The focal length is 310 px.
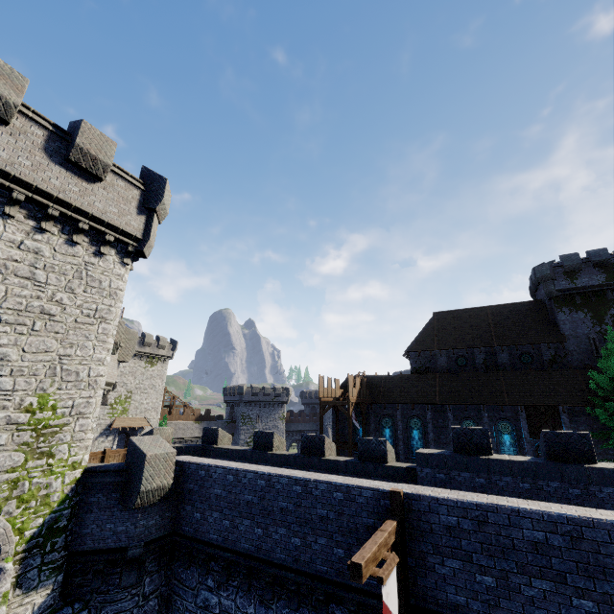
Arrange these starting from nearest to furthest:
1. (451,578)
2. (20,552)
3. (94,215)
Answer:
(451,578) < (20,552) < (94,215)

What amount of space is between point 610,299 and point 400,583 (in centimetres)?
3542

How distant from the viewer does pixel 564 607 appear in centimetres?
682

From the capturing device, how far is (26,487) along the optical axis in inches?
381

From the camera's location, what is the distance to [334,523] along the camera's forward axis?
9.58 meters

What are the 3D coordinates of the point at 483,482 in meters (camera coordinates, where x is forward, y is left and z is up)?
(10.99, -6.30, -6.27)

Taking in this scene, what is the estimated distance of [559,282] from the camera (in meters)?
31.5

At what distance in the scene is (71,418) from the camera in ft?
36.0

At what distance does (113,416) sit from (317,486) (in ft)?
142

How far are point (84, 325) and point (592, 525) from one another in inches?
641

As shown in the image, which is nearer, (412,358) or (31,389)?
(31,389)

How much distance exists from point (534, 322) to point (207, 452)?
3445cm

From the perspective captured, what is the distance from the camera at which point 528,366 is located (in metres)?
31.3

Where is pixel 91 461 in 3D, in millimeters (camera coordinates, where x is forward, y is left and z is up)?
(14141, 9921, -7137)

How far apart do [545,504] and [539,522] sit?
0.82 meters

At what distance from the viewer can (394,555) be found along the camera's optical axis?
7.02 m

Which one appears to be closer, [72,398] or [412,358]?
[72,398]

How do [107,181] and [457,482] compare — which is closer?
[457,482]

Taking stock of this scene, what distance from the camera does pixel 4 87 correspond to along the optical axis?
9.80m

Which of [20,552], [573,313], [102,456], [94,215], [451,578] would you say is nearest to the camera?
[451,578]

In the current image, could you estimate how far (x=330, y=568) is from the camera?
9273 millimetres

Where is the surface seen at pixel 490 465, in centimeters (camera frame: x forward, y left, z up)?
(1101, -659, -569)

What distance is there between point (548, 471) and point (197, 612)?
13.6 metres
